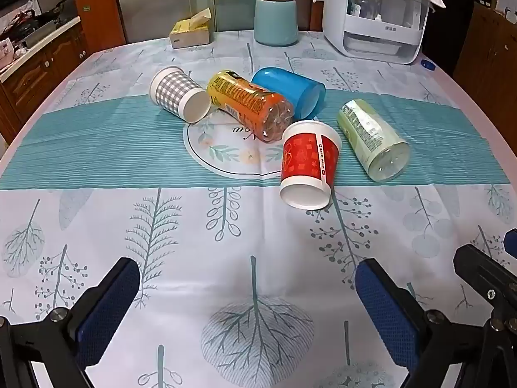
Which sits in front relative to the camera, the tissue box @ x=189, y=29 or the grey checked paper cup @ x=179, y=95?
grey checked paper cup
Which of the red paper cup @ x=309, y=164 and the orange bottle @ x=250, y=105 is at the greater distance from the camera?
orange bottle
Find which of the blue plastic cup @ x=289, y=90 and the patterned tablecloth @ x=246, y=221 lies farther from the camera.
blue plastic cup
